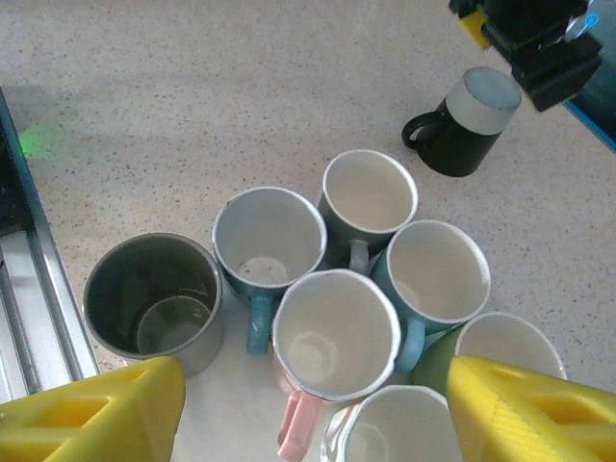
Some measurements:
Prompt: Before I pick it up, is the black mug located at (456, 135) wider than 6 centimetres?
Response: Yes.

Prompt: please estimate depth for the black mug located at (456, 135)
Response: Around 42.2 centimetres.

